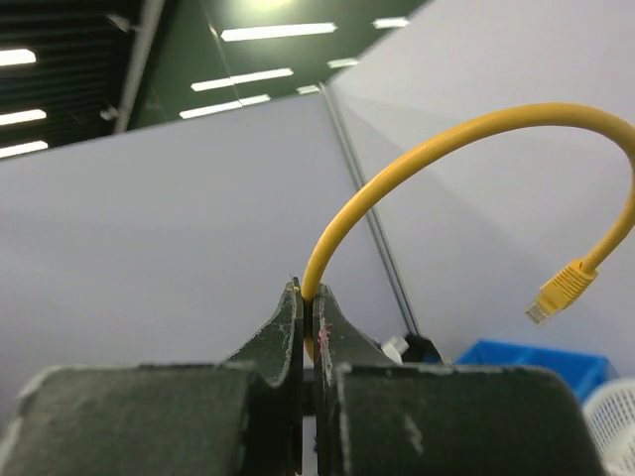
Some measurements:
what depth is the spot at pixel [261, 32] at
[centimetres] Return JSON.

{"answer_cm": 232.3}

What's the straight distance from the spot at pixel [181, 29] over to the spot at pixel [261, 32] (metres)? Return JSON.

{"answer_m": 0.654}

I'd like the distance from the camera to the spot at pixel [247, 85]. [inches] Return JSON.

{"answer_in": 103.4}

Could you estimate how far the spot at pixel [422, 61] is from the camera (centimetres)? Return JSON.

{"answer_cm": 88.9}

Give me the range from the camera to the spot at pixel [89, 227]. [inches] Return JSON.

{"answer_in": 32.4}

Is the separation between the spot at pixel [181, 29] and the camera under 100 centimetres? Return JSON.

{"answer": false}

